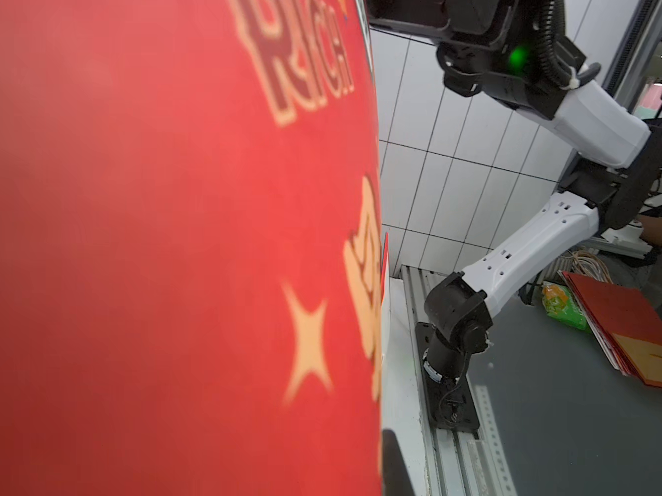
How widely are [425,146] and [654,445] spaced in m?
0.58

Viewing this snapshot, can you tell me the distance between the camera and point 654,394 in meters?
0.52

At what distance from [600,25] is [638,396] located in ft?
1.93

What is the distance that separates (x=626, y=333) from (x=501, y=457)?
1.375 feet

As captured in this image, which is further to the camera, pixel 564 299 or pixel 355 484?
pixel 564 299

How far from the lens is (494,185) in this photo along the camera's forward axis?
664 millimetres

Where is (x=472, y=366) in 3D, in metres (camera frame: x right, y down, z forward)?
(0.236, 0.184, 0.529)

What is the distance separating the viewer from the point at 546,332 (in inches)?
24.87

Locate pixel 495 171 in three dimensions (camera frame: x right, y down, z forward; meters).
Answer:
(0.336, -0.145, 0.652)

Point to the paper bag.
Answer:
(103, 266)

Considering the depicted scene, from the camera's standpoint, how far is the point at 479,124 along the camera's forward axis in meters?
0.62

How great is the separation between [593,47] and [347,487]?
73.3 centimetres

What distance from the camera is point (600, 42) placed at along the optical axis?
523mm

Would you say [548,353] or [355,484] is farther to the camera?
[548,353]

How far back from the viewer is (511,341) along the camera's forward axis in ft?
1.96

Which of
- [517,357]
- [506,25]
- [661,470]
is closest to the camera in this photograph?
[506,25]

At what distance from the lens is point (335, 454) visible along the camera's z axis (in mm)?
65

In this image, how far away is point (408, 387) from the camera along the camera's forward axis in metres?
0.48
